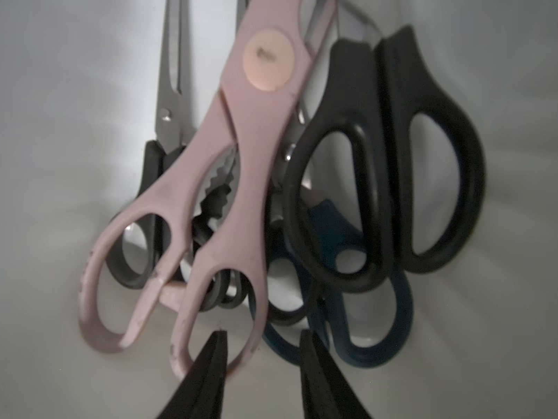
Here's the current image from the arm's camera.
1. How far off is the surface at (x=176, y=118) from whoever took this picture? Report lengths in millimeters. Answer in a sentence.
The z-distance from the camera to the surface at (x=176, y=118) is 94 mm.
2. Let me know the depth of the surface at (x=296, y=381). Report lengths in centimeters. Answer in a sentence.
The surface at (x=296, y=381) sits 13.0 cm from the camera.
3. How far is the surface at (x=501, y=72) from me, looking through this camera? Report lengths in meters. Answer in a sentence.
The distance between the lens and the surface at (x=501, y=72) is 0.084 m.
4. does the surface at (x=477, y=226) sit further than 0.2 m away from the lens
no
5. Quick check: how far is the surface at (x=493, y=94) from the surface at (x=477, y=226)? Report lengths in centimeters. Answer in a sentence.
The direct distance between the surface at (x=493, y=94) and the surface at (x=477, y=226) works out to 4.6 cm.
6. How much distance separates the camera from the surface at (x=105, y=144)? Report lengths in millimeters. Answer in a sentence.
The surface at (x=105, y=144) appears at a camera distance of 105 mm.
